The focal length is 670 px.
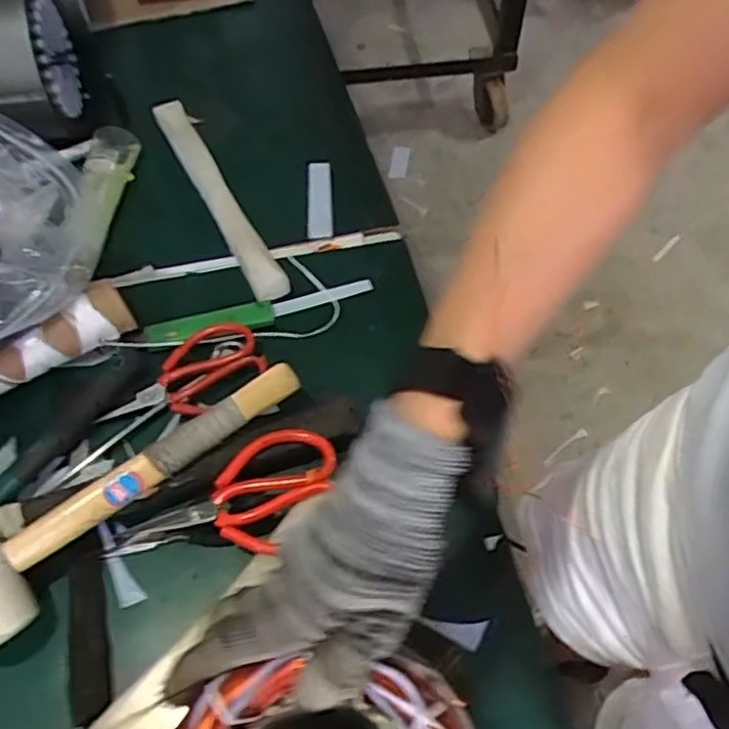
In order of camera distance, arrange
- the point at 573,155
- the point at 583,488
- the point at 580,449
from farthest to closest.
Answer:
the point at 580,449, the point at 583,488, the point at 573,155

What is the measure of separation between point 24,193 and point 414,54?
1760mm

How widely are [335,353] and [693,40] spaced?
0.380 metres

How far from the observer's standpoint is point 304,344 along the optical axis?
60.1 cm

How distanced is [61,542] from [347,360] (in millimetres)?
270

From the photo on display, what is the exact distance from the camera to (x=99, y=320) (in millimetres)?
572

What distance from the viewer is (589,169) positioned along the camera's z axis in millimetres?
316

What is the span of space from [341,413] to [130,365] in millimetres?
196

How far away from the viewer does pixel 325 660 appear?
0.940 ft

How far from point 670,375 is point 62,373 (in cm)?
122.6

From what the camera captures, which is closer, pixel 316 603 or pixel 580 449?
pixel 316 603

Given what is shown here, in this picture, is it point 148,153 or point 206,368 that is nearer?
point 206,368

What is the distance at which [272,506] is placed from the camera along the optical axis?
49.4 cm

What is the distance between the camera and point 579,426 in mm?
1344

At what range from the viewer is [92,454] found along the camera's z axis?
541mm

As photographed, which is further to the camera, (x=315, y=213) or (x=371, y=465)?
(x=315, y=213)

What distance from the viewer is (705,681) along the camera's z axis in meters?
0.329

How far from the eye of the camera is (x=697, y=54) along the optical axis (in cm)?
28.8

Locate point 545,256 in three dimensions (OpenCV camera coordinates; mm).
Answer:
(87, -52, 322)

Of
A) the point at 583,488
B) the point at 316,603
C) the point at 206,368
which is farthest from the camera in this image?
the point at 206,368

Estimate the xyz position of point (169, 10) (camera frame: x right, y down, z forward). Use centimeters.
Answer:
(-25.1, -45.4, 85.5)

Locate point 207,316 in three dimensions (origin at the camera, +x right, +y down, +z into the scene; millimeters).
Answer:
(-143, -43, 604)

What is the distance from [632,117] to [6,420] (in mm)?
533
